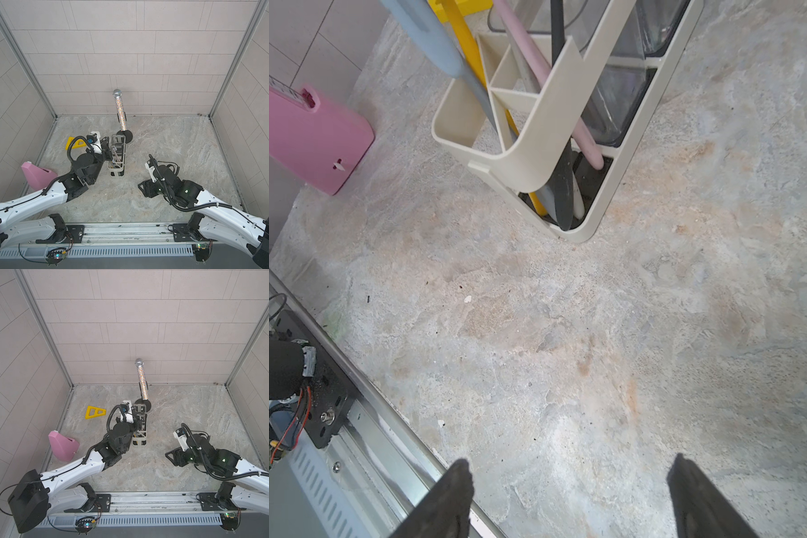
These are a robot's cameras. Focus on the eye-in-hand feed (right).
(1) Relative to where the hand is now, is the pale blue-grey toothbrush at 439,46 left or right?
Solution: left
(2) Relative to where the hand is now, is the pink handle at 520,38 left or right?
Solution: left
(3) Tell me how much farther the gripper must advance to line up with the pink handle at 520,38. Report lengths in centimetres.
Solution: 16.0 centimetres
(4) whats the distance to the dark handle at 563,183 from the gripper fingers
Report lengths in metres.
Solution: 0.179 metres
